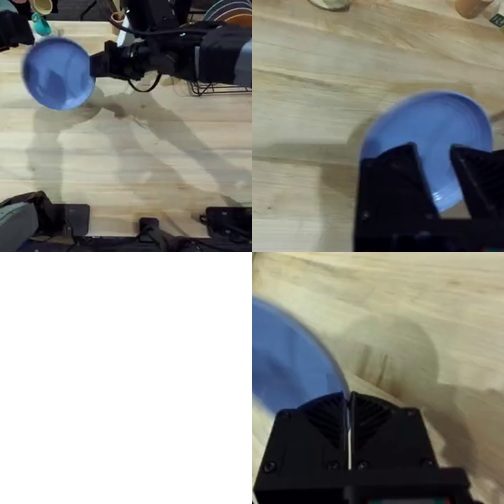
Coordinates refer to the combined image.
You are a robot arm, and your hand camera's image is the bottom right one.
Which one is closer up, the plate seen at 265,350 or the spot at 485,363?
the plate seen at 265,350

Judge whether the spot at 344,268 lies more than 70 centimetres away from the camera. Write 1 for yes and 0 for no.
0

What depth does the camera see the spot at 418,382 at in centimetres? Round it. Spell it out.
thirty-one centimetres

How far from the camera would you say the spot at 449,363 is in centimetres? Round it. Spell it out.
twenty-nine centimetres

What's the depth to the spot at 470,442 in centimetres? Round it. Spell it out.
twenty-eight centimetres

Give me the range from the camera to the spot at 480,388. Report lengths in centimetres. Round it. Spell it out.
twenty-eight centimetres

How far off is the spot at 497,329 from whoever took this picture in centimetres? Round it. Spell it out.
twenty-seven centimetres

